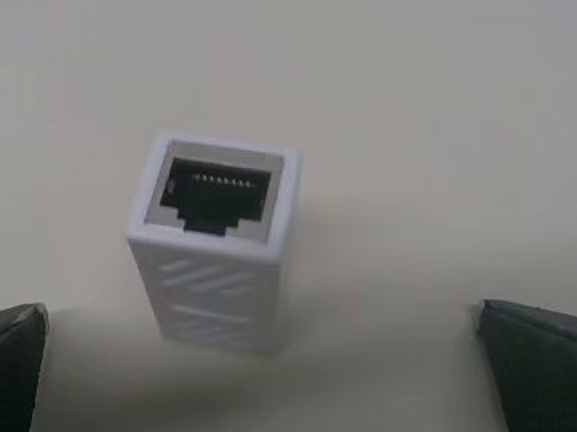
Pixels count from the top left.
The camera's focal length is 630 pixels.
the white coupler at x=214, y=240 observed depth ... 0.08 metres
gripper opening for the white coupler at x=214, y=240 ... 0.02 metres
